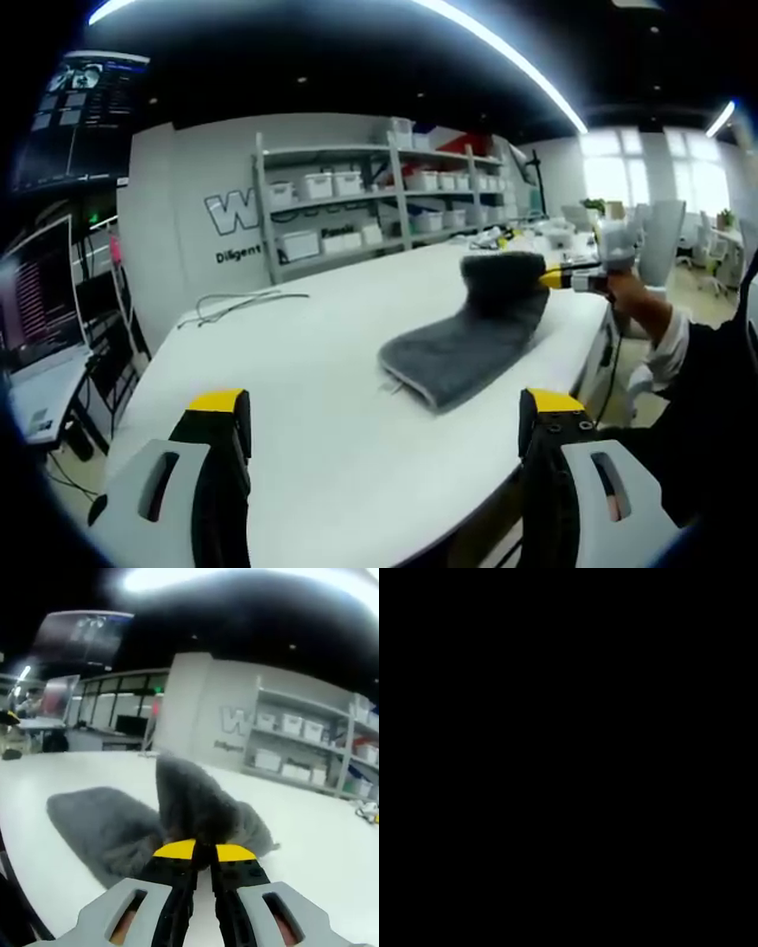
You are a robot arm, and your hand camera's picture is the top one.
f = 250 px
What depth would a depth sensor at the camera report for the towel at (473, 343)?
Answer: Maybe 1.2 feet.
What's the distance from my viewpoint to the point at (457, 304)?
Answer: Depth: 1.9 feet.
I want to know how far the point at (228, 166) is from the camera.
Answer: Approximately 7.3 feet.
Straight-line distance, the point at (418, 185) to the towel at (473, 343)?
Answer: That's roughly 10.2 feet.
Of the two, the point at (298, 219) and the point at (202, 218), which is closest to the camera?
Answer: The nearer one is the point at (202, 218).
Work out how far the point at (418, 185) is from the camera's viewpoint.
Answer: 10.3 feet, roughly.
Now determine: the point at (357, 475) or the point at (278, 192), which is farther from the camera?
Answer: That would be the point at (278, 192).
